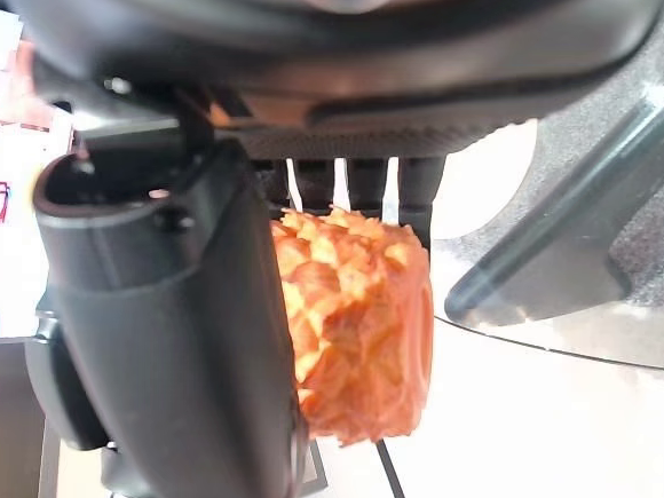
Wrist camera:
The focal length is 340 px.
Taking depth into account, pixel (270,181) and pixel (292,284) are 5cm apart.
Pixel (559,22) lies at roughly 4cm from the camera.
Looking at pixel (611,127) and pixel (270,181), the one further back is pixel (611,127).
Measured from the camera, pixel (292,284) is 10cm away.
Of pixel (632,246) and pixel (513,220), the shallower in depth is pixel (632,246).
